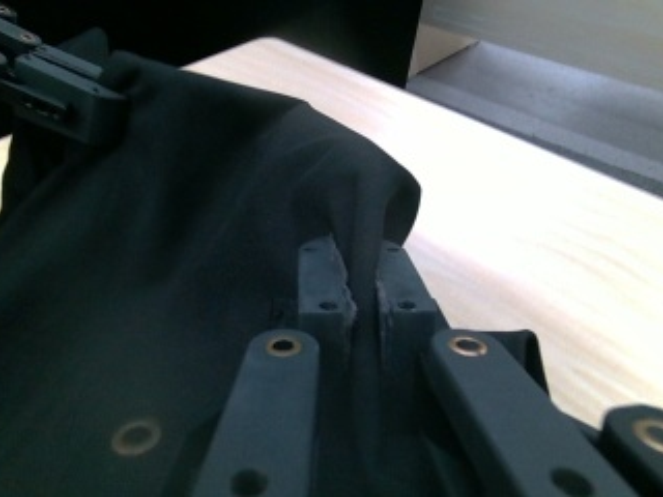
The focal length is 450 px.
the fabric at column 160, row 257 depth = 16.9 cm
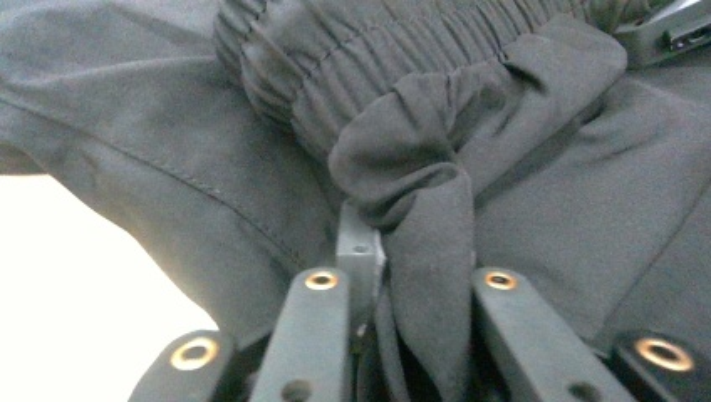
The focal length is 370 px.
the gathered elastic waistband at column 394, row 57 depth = 11.5 cm
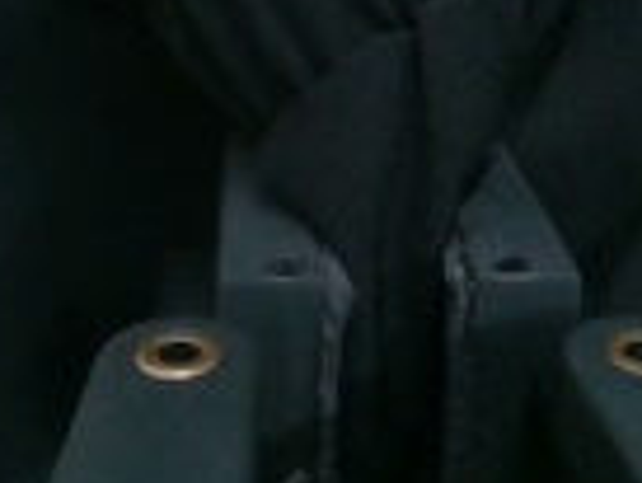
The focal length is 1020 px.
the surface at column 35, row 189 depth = 14.3 cm
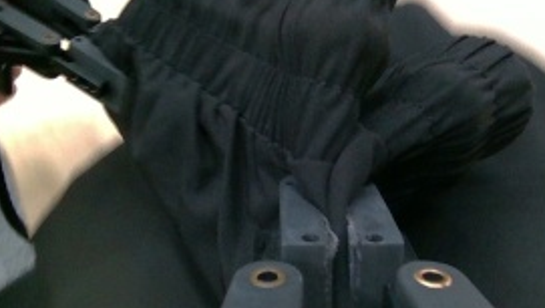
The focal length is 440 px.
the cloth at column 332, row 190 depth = 9.3 cm
